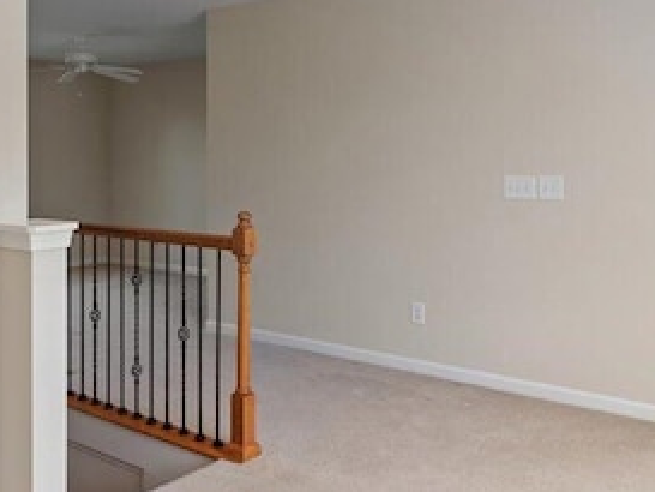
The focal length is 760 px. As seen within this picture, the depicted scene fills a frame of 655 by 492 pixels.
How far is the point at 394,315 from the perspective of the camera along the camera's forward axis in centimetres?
484

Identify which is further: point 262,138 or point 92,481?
point 262,138

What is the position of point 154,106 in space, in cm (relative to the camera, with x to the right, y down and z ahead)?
(-215, -174, 920)

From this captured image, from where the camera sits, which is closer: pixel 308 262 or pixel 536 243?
pixel 536 243

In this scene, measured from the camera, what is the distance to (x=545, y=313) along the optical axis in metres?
4.27

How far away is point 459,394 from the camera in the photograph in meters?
4.36

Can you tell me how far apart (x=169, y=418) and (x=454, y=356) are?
172 centimetres

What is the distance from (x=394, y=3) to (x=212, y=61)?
1591mm

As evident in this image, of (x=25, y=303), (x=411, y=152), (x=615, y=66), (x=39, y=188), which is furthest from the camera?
(x=39, y=188)

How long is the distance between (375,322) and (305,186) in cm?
103

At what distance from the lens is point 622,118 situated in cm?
393

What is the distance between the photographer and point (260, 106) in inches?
211

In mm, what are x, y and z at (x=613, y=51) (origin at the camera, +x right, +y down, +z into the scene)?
(1454, -1004, 3916)

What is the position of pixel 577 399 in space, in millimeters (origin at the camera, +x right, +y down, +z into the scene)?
(1295, 785, 4201)

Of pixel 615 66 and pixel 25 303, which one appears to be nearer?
pixel 25 303

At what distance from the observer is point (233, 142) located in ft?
18.2

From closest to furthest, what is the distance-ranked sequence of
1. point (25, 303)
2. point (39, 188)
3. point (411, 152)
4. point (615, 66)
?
point (25, 303) < point (615, 66) < point (411, 152) < point (39, 188)

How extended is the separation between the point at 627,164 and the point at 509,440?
1.49 metres

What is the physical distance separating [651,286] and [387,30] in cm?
210

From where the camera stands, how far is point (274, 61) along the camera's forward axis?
5.23 m

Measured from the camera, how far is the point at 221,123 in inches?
220

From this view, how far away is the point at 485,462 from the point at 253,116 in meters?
2.98

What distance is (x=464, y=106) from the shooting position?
444cm
